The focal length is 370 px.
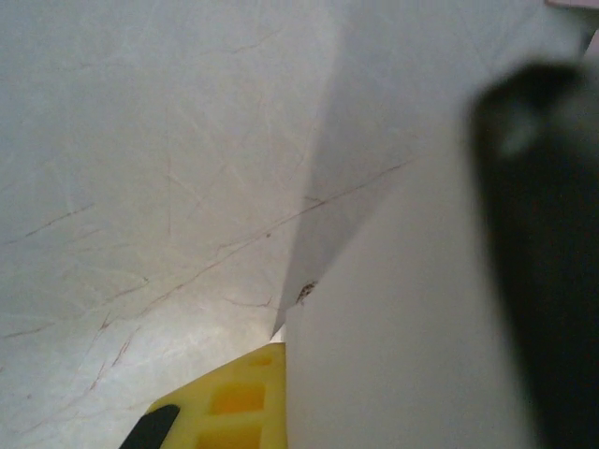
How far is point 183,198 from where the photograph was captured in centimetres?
10.5

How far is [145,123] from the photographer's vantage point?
3.80 inches

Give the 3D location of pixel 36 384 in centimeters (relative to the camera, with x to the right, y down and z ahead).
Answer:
(-6.9, 4.3, 9.8)

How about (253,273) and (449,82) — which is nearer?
(253,273)

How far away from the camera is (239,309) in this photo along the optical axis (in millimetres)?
121

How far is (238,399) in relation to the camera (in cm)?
7.2

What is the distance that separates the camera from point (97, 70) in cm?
8.9

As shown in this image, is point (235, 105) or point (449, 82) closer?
point (235, 105)

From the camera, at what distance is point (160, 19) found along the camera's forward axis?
0.09m

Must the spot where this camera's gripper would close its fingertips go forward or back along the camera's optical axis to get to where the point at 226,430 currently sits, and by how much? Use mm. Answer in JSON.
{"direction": "back", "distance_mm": 35}

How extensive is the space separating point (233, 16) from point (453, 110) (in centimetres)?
9.2

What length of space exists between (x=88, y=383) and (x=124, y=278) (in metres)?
0.03

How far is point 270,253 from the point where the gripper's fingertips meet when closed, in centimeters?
4.0

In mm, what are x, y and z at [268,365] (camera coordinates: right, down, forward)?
(-6, 30, 78)

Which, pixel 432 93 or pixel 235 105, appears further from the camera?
pixel 432 93

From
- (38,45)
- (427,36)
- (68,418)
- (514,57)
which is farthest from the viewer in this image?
(514,57)

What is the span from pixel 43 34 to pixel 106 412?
0.335 feet

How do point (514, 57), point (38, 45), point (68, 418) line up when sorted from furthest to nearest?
point (514, 57), point (68, 418), point (38, 45)

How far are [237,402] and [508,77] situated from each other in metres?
0.16

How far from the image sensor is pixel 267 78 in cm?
10.8

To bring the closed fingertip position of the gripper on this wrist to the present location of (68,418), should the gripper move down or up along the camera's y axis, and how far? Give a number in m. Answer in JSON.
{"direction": "down", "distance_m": 0.020}

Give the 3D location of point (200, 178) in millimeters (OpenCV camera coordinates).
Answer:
(-27, -14, 106)

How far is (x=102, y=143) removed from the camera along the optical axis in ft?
0.30

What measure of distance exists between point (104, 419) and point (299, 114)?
0.11 metres

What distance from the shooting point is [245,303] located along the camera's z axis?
121 millimetres

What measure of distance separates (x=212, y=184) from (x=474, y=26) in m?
0.12

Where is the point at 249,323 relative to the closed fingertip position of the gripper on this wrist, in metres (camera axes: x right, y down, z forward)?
(-0.016, -0.002, 0.031)
